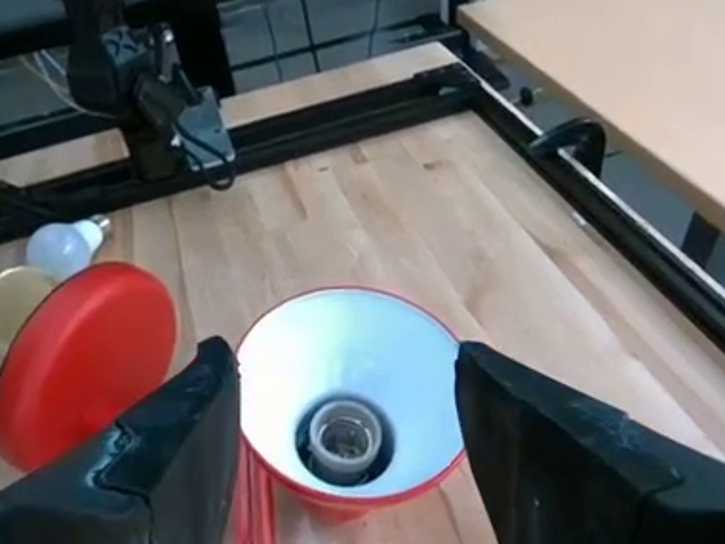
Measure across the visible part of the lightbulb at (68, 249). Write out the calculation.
Actual span ~ 6.8 cm
Edge pixels: (28, 255), (100, 246)
Span in pixels = sqrt((100 - 28)**2 + (255 - 246)**2) = 73 px
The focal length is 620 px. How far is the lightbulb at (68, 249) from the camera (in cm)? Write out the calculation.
Depth = focal length * actual span / span in pixels = 620 * 6.8 / 73 = 57.8 cm
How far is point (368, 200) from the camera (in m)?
0.623
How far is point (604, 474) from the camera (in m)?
0.063
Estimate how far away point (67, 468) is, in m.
0.062
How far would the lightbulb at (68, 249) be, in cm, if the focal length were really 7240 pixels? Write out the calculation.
Depth = focal length * actual span / span in pixels = 7240 * 6.8 / 73 = 674.4 cm
